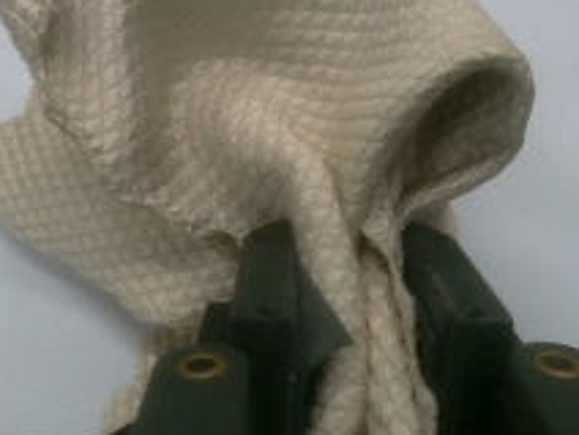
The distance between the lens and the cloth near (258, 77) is 9.6 cm.
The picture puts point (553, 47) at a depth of 17.9 cm.
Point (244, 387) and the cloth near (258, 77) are 5.2 cm apart.
